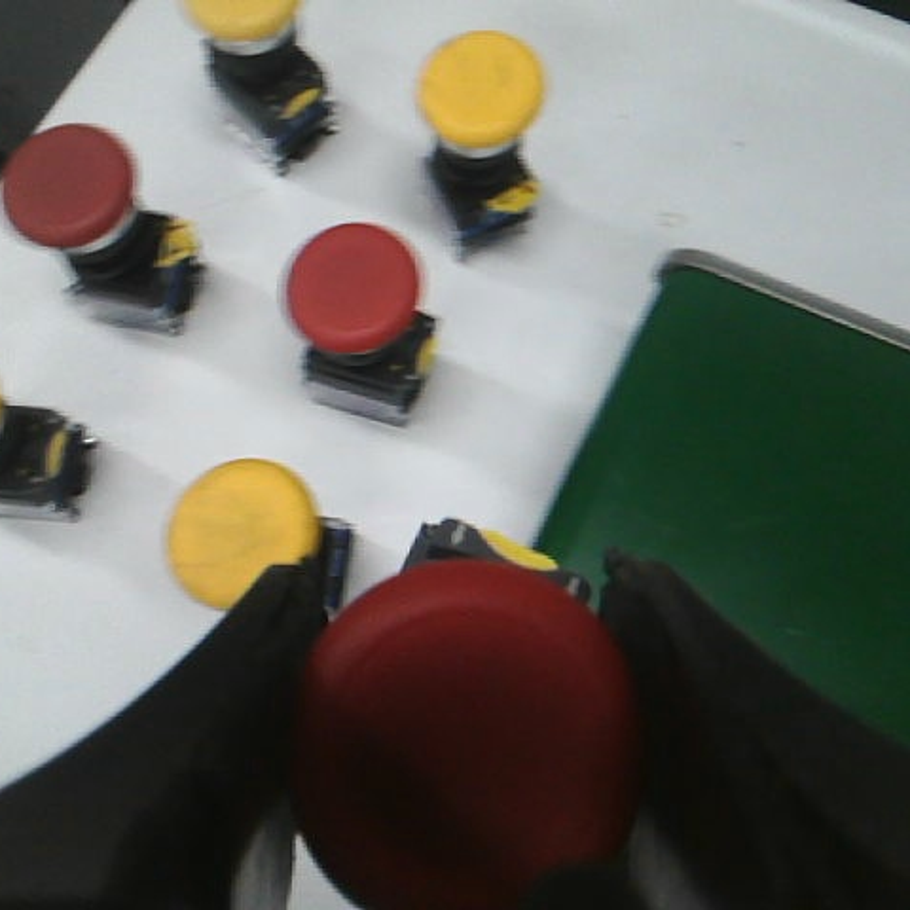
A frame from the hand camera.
Input: Which direction, left or right, would you tug the red button near column 67, row 181 to get it nearer the middle of the image?
Output: right
Input: When adding a border on one side to centre the red button near column 67, row 181, which side is left without a border, left or right?
Output: right
